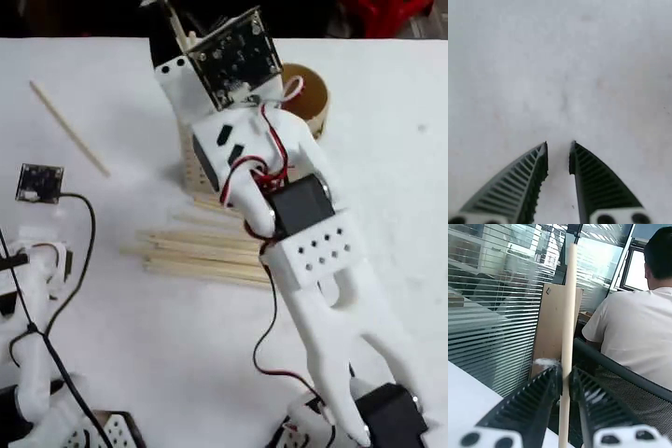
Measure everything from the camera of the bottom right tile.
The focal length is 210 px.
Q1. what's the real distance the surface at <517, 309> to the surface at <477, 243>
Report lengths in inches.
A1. about 14.5 in

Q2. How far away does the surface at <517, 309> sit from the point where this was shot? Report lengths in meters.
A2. about 1.140 m

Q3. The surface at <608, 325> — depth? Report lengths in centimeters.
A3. about 81.1 cm

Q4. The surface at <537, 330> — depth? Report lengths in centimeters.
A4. about 113.8 cm

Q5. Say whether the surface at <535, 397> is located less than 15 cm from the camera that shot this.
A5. yes

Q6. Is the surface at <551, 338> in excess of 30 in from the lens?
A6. yes

